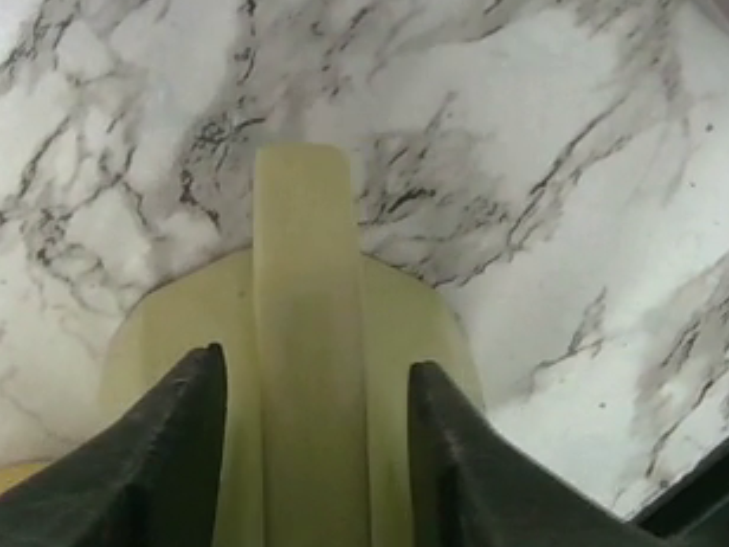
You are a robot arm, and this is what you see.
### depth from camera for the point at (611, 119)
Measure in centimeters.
I'd say 18.5 centimeters.

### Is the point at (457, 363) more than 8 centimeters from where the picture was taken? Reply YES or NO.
YES

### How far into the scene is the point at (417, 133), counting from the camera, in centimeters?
It's roughly 18.1 centimeters from the lens.

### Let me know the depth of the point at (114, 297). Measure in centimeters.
Maybe 19.7 centimeters.

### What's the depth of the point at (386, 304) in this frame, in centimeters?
About 18.4 centimeters from the camera.

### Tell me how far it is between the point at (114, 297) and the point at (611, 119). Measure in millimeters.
Looks like 109 millimeters.

